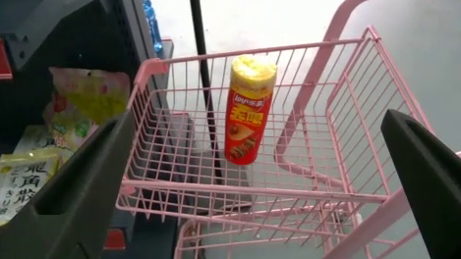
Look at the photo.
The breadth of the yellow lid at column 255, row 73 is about 6.3 centimetres.
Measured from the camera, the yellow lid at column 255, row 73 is 46.3 centimetres away.
